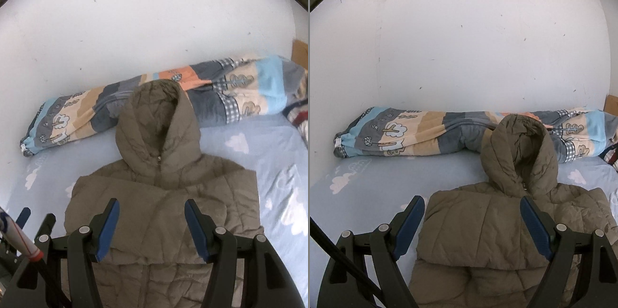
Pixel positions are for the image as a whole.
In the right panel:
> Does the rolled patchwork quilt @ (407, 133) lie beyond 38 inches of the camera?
Nope.
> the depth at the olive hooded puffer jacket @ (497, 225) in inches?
9.3 inches.
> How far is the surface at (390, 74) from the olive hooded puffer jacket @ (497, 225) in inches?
46.9 inches.
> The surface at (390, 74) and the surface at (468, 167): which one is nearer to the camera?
The surface at (468, 167).
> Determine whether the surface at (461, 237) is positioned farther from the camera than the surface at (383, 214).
Nope.
